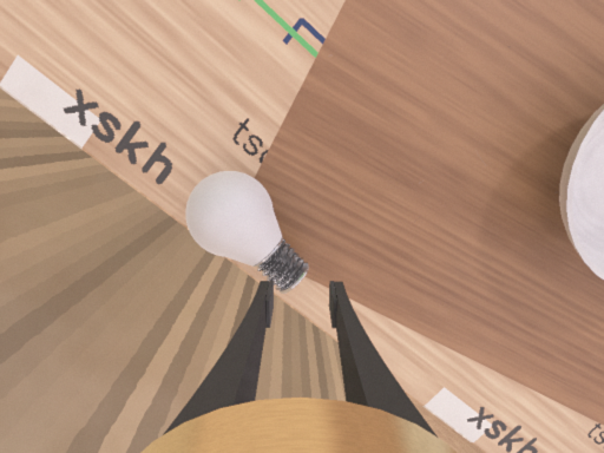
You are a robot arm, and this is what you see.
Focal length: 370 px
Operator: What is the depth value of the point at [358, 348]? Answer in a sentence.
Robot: The point at [358, 348] sits about 10 centimetres away.
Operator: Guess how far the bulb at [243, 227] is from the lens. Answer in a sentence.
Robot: The depth is 20 centimetres.
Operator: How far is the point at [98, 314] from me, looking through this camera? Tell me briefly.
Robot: About 54 centimetres.
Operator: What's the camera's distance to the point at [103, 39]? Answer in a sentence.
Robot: The camera is 22 centimetres from the point at [103, 39].
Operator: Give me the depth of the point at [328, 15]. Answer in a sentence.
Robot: The point at [328, 15] sits about 22 centimetres away.
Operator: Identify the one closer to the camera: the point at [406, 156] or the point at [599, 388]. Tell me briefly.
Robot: The point at [406, 156], by the look of it.
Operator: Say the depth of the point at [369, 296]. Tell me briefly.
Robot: Looks like 26 centimetres.
